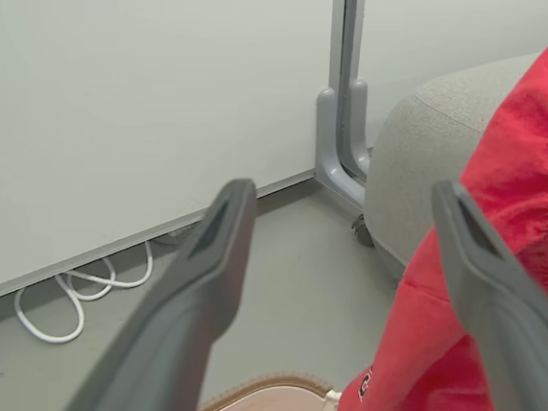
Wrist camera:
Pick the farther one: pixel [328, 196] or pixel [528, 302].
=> pixel [328, 196]
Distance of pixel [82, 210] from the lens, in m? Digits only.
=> 0.700
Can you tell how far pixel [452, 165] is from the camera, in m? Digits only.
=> 0.503
